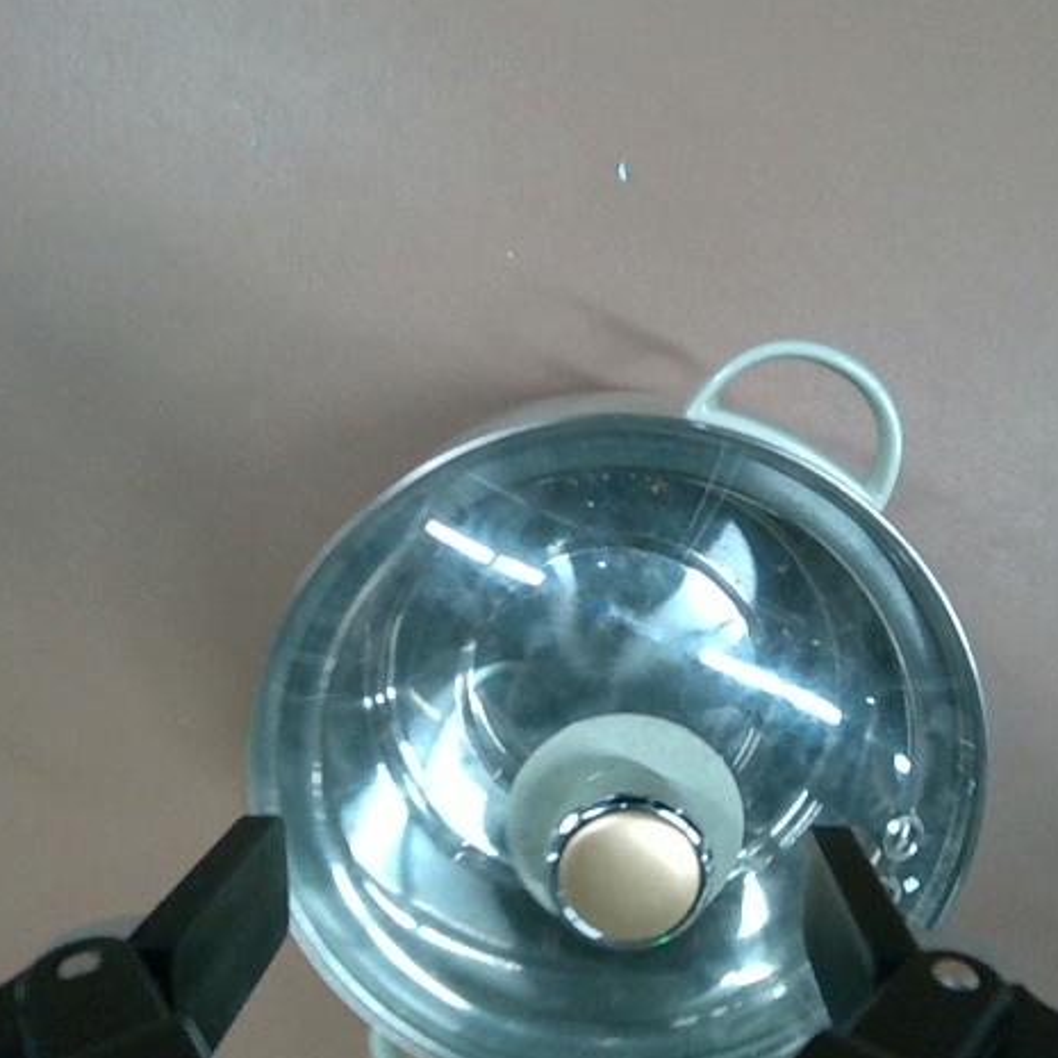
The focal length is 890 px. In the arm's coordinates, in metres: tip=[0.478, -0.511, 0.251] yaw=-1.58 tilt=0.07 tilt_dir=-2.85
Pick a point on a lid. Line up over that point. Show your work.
Lid: pixel (554, 579)
Where the gripper would land: (570, 586)
Gap right in the image ≈ -0.003 m
Gap up in the image ≈ 0.021 m
Image right, in the arm's axes = (cos(yaw), sin(yaw)) = (cos(-1.58), sin(-1.58)) = (-0.009, -1.000)
Image up, in the arm's axes = (-sin(yaw), cos(yaw)) = (1.000, -0.009)
Move = gap right × image right + gap up × image up = -0.003 × (-0.009, -1.000) + 0.021 × (1.000, -0.009) = (0.021, 0.003) m
New position = tip + move = (0.478, -0.511) + (0.021, 0.003) = (0.499, -0.508) m
Length of the move = √(0.021² + 0.003²) = 0.021 m
Lined up already (within 0.02 m)? 0.021 ≥ 0.02, so no
